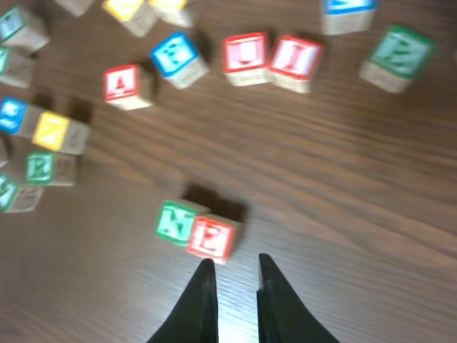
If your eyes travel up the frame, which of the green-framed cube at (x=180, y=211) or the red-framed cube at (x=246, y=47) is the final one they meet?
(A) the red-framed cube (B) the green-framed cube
(A) the red-framed cube
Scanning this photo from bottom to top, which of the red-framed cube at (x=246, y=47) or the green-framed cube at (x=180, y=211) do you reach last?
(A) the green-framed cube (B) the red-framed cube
(B) the red-framed cube
